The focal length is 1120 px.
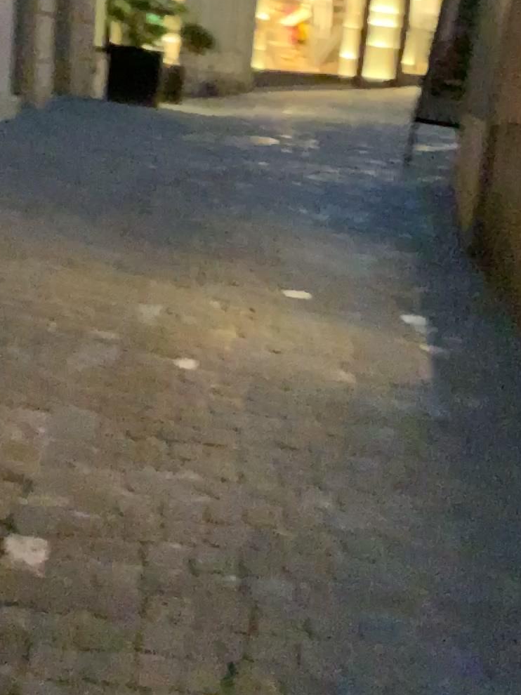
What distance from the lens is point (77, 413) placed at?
3148mm

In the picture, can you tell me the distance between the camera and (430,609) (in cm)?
237

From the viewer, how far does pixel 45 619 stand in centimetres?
223

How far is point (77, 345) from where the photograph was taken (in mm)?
3634

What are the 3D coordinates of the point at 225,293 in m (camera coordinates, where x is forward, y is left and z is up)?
(4.27, 0.14, 0.21)

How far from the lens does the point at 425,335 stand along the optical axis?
400 cm

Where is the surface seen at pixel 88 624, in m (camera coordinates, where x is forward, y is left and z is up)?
(2.23, 0.34, -0.54)

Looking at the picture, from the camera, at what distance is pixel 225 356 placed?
3.67 m

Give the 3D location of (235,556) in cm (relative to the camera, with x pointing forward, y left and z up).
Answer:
(251, 6, -46)

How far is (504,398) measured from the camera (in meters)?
3.49

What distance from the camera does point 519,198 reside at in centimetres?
416

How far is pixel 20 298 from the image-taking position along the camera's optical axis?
3.97 m
